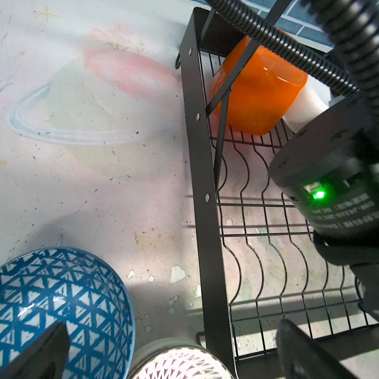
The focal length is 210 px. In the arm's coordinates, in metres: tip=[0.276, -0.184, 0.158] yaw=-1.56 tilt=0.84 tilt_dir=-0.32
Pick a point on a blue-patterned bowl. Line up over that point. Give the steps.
Blue-patterned bowl: pixel (39, 304)
Spot straight below the gripper: (125, 297)
Gap right in the image ≈ -0.076 m
Gap up in the image ≈ -0.002 m
Image right, in the arm's axes = (cos(yaw), sin(yaw)) = (cos(-1.56), sin(-1.56)) = (0.011, -1.000)
Image up, in the arm's axes = (-sin(yaw), cos(yaw)) = (1.000, 0.011)
Move = gap right · image right + gap up · image up = -0.076 · (0.011, -1.000) + (-0.002) · (1.000, 0.011) = (-0.003, 0.076) m
Goal = tip + move = (0.276, -0.184) + (-0.003, 0.076) = (0.273, -0.108) m
Length of the move = √((-0.003)² + 0.076²) = 0.076 m
Lined up already (within 0.02 m)? 0.076 ≥ 0.02, so no
